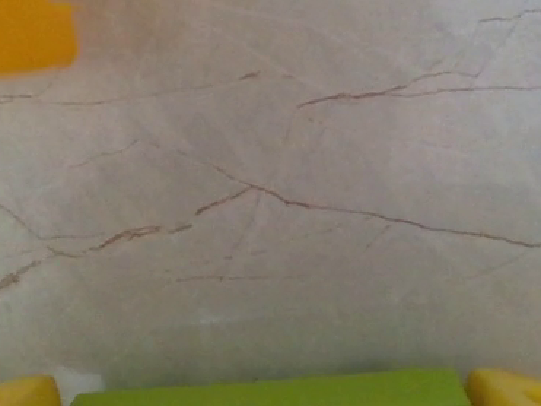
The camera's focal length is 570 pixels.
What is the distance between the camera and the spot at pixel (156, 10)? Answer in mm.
83 mm
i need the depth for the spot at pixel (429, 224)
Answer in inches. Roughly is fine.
4 in
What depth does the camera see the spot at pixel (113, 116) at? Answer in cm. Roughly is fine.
9 cm
